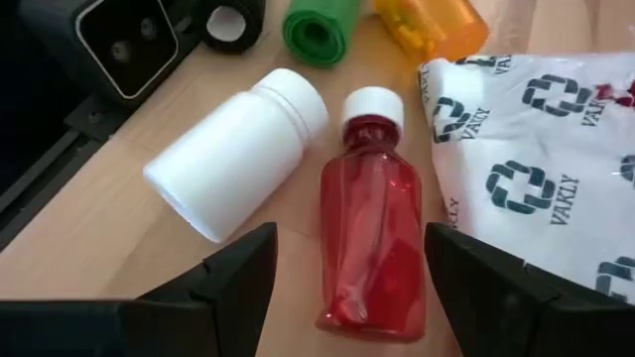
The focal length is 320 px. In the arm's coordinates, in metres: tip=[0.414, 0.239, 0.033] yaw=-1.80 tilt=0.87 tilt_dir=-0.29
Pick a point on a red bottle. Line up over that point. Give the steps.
Red bottle: at (372, 228)
Spot straight below the gripper: (351, 235)
Error right in the picture ≈ 0.007 m
Error up in the picture ≈ 0.003 m
Picture right, in the arm's axes = (cos(yaw), sin(yaw)) = (cos(-1.80), sin(-1.80)) = (-0.227, -0.974)
Picture up, in the arm's axes = (-sin(yaw), cos(yaw)) = (0.974, -0.227)
Move = error right × picture right + error up × picture up = 0.007 × (-0.227, -0.974) + 0.003 × (0.974, -0.227) = (0.001, -0.007) m
Target = tip + move = (0.414, 0.239) + (0.001, -0.007) = (0.415, 0.232) m
Distance to move = √(0.001² + (-0.007)²) = 0.007 m
Lined up to begin with (within 0.02 m)? 0.007 < 0.02, so yes
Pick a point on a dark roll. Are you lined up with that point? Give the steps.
Dark roll: at (233, 21)
Spot straight below the gripper: (351, 235)
Error right in the picture ≈ -0.055 m
Error up in the picture ≈ 0.112 m
Picture right, in the arm's axes = (cos(yaw), sin(yaw)) = (cos(-1.80), sin(-1.80)) = (-0.227, -0.974)
Picture up, in the arm's axes = (-sin(yaw), cos(yaw)) = (0.974, -0.227)
Move = error right × picture right + error up × picture up = -0.055 × (-0.227, -0.974) + 0.112 × (0.974, -0.227) = (0.122, 0.028) m
Target = tip + move = (0.414, 0.239) + (0.122, 0.028) = (0.536, 0.267) m
Distance to move = √(0.122² + 0.028²) = 0.125 m
Lined up (within 0.02 m)? 0.125 ≥ 0.02, so no
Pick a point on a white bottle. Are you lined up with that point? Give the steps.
White bottle: at (233, 149)
Spot straight below the gripper: (351, 235)
Error right in the picture ≈ -0.043 m
Error up in the picture ≈ 0.031 m
Picture right, in the arm's axes = (cos(yaw), sin(yaw)) = (cos(-1.80), sin(-1.80)) = (-0.227, -0.974)
Picture up, in the arm's axes = (-sin(yaw), cos(yaw)) = (0.974, -0.227)
Move = error right × picture right + error up × picture up = -0.043 × (-0.227, -0.974) + 0.031 × (0.974, -0.227) = (0.040, 0.035) m
Target = tip + move = (0.414, 0.239) + (0.040, 0.035) = (0.454, 0.274) m
Distance to move = √(0.040² + 0.035²) = 0.053 m
Lined up (within 0.02 m)? 0.053 ≥ 0.02, so no
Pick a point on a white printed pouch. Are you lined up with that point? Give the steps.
White printed pouch: at (541, 149)
Spot straight below the gripper: (351, 235)
Error right in the picture ≈ 0.076 m
Error up in the picture ≈ 0.036 m
Picture right, in the arm's axes = (cos(yaw), sin(yaw)) = (cos(-1.80), sin(-1.80)) = (-0.227, -0.974)
Picture up, in the arm's axes = (-sin(yaw), cos(yaw)) = (0.974, -0.227)
Move = error right × picture right + error up × picture up = 0.076 × (-0.227, -0.974) + 0.036 × (0.974, -0.227) = (0.018, -0.082) m
Target = tip + move = (0.414, 0.239) + (0.018, -0.082) = (0.432, 0.157) m
Distance to move = √(0.018² + (-0.082)²) = 0.084 m
Lined up (within 0.02 m)? 0.084 ≥ 0.02, so no
